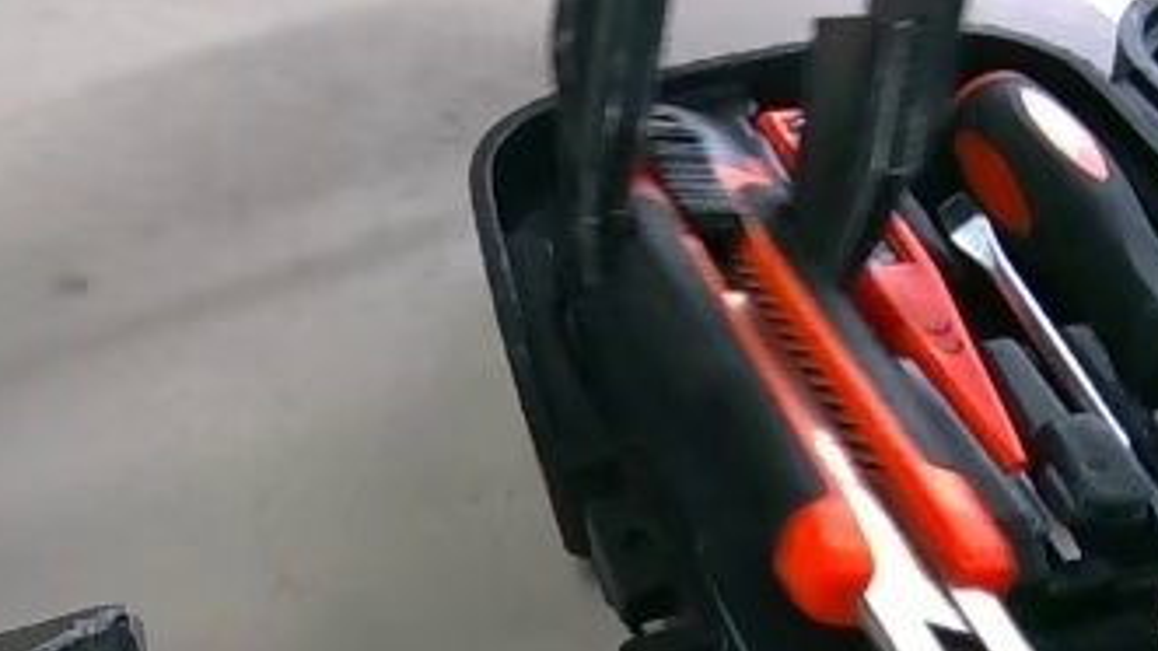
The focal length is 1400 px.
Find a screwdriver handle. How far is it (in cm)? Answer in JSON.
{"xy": [1037, 166], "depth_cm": 25.4}
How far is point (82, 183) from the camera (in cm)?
31.2
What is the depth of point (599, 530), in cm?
21.3
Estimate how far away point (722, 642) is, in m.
0.20
